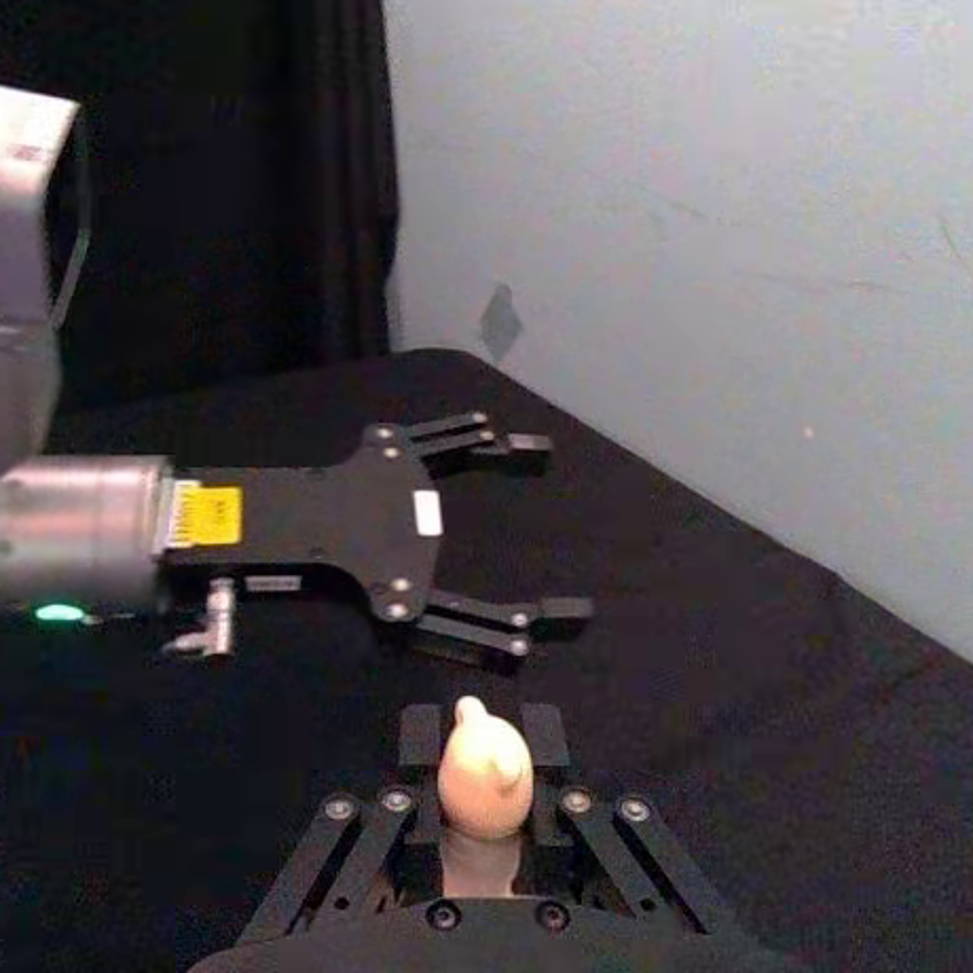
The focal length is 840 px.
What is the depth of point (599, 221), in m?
0.605
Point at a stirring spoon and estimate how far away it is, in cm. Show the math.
Position in the image: (485, 773)
Opposite edges: (438, 797), (531, 797)
Size in pixels = 531 - 438 = 93 px
Real size ≈ 1.6 cm
Distance = focal length · real size / size in pixels = 840 · 1.6 / 93 = 14.5 cm
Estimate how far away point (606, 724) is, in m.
0.388
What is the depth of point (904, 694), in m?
0.399
